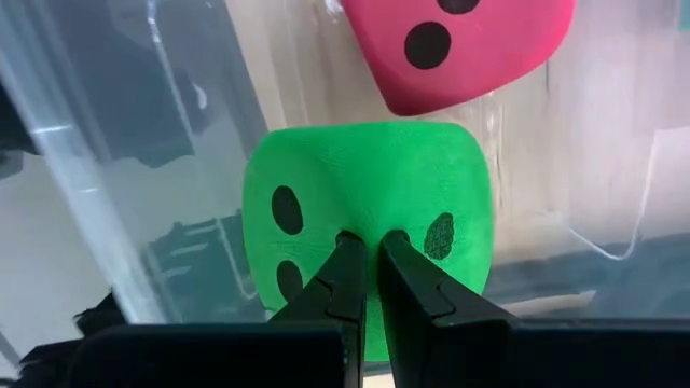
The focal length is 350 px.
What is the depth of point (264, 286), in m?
0.143
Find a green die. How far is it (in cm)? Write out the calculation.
Location: (367, 220)
Edges: (362, 123), (375, 361)
Span in pixels = sqrt((375 - 362)^2 + (361 - 123)^2) = 238 px
Physical span ≈ 7.2 cm
Depth = focal length * physical span / span in pixels = 350 * 7.2 / 238 = 10.6 cm
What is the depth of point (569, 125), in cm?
22.3
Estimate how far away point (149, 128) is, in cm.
23.8
